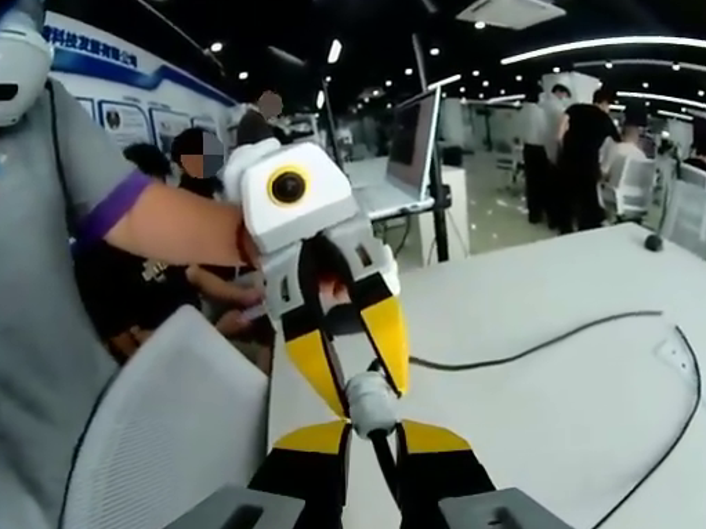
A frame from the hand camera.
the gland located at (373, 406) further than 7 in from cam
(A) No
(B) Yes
A
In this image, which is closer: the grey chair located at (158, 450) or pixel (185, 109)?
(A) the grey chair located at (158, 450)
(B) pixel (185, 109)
A
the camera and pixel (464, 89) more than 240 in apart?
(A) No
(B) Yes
A
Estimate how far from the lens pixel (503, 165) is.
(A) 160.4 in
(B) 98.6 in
A
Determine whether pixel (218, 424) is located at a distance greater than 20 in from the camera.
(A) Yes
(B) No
B
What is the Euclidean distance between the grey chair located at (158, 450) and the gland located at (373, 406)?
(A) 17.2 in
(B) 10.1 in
B
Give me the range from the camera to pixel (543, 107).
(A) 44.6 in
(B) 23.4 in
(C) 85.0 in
C
